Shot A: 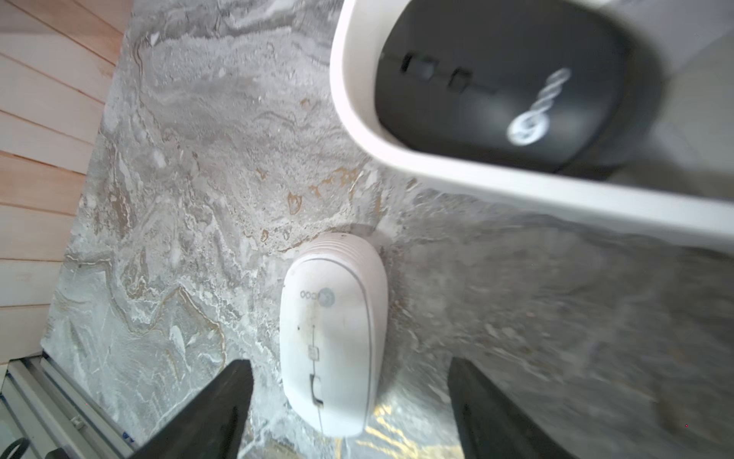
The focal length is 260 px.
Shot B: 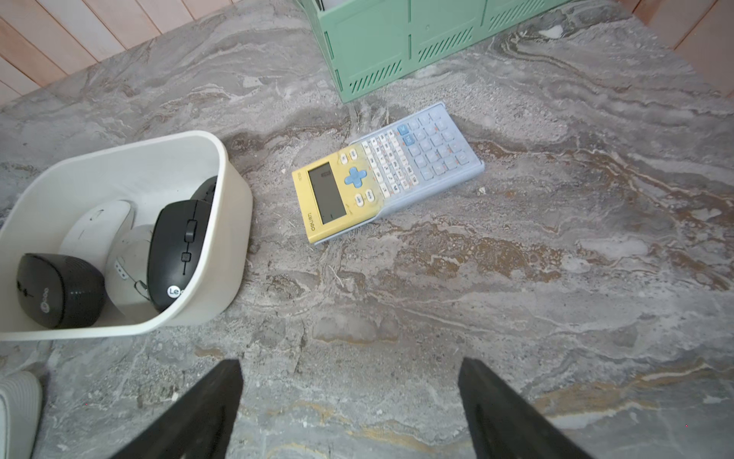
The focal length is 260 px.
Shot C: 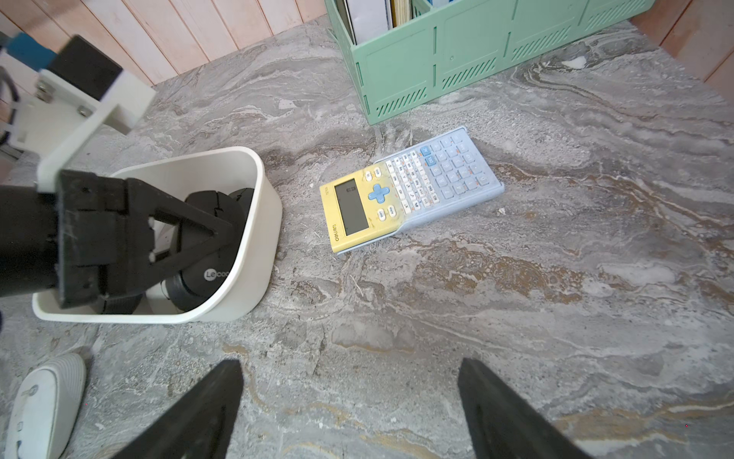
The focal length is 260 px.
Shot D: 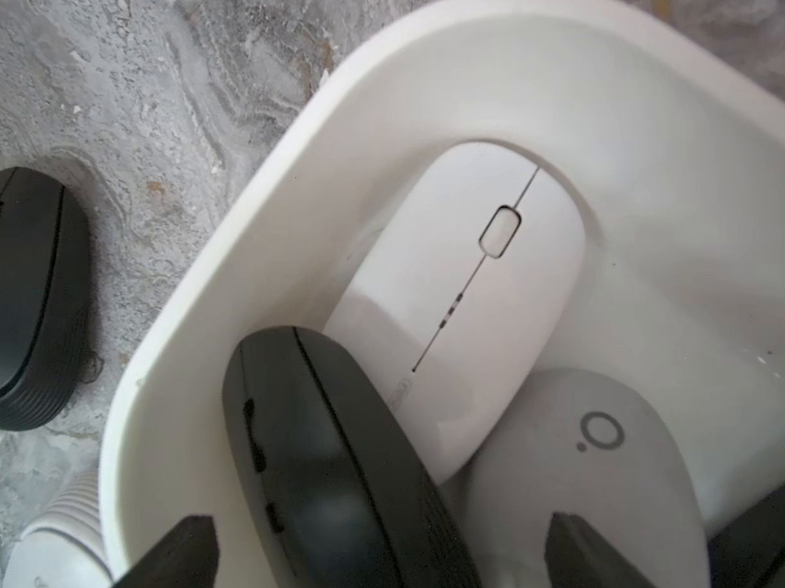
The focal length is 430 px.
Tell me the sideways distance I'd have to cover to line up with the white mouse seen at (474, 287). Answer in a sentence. The left/right displacement of the white mouse seen at (474, 287) relative to the tool tip is 24 millimetres right.
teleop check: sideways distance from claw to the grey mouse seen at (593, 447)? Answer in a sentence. The TCP must translate sideways to align with the grey mouse seen at (593, 447), by 55 millimetres right.
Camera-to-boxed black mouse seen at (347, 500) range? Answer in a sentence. In this image, the depth of the boxed black mouse seen at (347, 500) is roughly 92 millimetres.
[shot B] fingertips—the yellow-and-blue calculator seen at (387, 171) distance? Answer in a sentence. From the end effector fingertips to the yellow-and-blue calculator seen at (387, 171) it is 174 millimetres.
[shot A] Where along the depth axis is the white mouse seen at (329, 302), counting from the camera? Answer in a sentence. Seen from the camera, the white mouse seen at (329, 302) lies at a depth of 129 millimetres.
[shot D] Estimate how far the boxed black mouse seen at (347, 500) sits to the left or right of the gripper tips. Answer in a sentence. With respect to the gripper tips, the lateral displacement of the boxed black mouse seen at (347, 500) is 9 millimetres left.
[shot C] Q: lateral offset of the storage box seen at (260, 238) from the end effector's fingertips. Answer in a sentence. The left/right gap between the gripper fingers and the storage box seen at (260, 238) measures 87 millimetres left.
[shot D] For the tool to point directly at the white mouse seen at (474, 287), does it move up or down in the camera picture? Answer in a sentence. In my own camera frame, to point at the white mouse seen at (474, 287) I have to go up.
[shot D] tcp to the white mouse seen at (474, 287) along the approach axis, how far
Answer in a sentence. Looking down the gripper's axis, the fingertips are behind the white mouse seen at (474, 287) by 47 millimetres.
